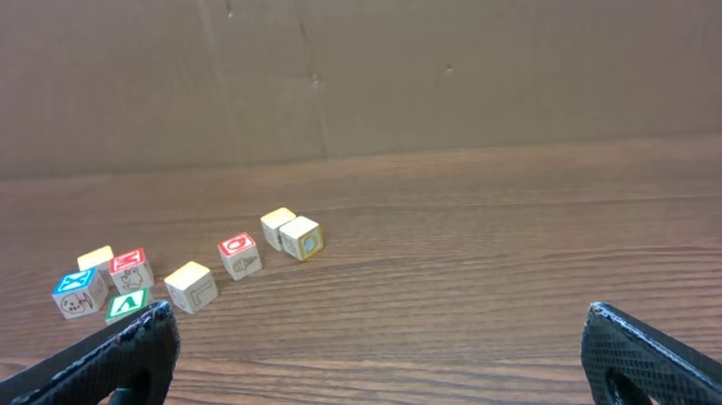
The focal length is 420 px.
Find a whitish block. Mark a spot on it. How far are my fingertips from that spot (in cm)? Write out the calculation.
Where the fingertips would meet: at (376, 324), depth: about 9.5 cm
Whitish block: at (80, 290), depth: about 37.6 cm
Ahead = object depth - fingertip depth = 37.6 - 9.5 = 28.1 cm
Right of the fingertips: about -26.9 cm
Down from the fingertips: about 7.4 cm
Straight-line distance = sqrt(ahead^2 + right^2 + down^2) = sqrt(28.1^2 + (-26.9)^2 + 7.4^2) = 39.6 cm
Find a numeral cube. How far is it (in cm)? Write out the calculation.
Position in the image: (301, 237)
Edges: (293, 221), (310, 256)
Apparent span = sqrt((310 - 293)^2 + (256 - 221)^2) = 39 px
Physical span: about 3.9 cm
Depth = focal length * physical span / apparent span = 420 * 3.9 / 39 = 42.0 cm
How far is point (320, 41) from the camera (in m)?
0.581
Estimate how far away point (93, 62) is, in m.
0.640
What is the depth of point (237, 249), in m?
0.402
